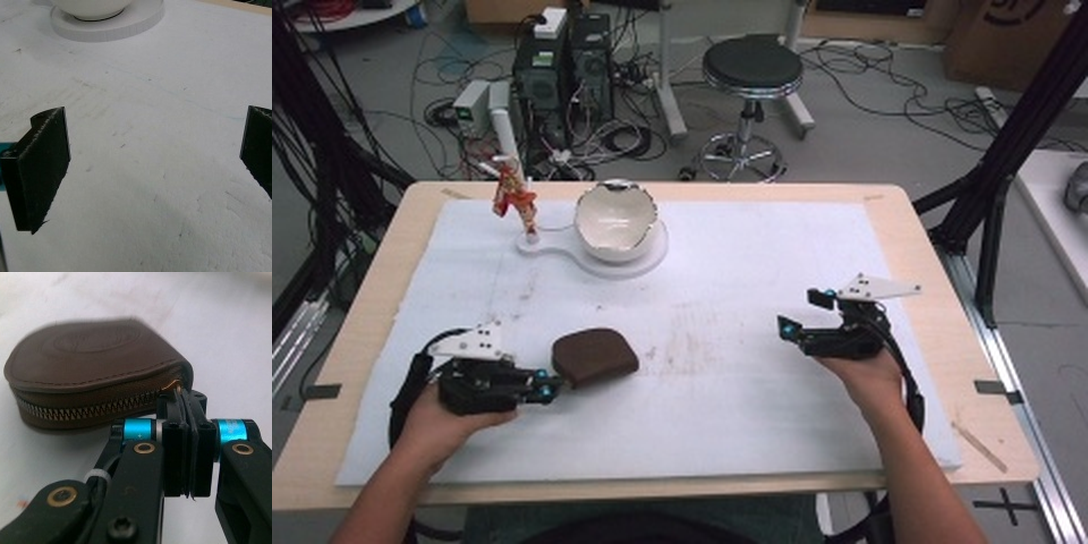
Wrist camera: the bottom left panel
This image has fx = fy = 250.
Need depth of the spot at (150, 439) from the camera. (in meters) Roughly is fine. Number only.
0.09
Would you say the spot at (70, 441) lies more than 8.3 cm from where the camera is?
yes
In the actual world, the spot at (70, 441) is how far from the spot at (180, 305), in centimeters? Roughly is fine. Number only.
21
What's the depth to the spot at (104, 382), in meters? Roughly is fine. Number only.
0.11
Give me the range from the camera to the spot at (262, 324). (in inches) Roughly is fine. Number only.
11
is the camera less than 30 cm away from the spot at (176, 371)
yes
